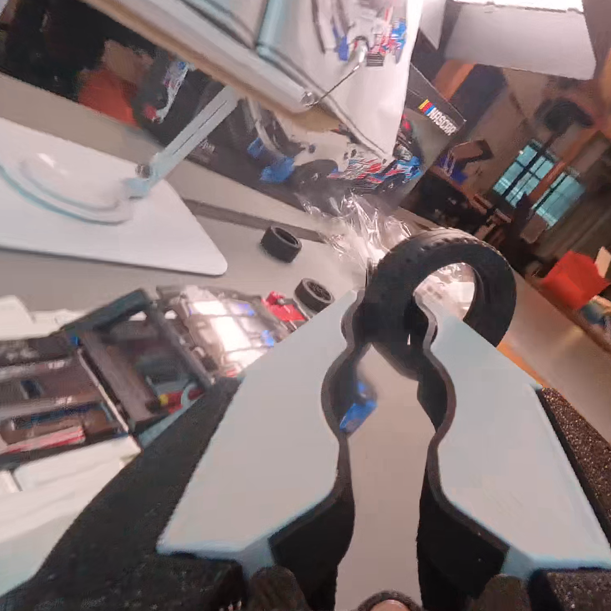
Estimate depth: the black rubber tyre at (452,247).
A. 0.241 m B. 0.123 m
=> B
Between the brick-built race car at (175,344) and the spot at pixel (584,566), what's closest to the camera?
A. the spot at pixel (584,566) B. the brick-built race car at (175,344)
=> A
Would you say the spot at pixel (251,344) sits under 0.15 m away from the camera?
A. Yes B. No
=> B
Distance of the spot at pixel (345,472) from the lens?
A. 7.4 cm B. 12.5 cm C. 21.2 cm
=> A
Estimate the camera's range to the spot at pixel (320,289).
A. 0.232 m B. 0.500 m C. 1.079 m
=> B
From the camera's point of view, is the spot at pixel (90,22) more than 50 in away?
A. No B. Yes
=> B
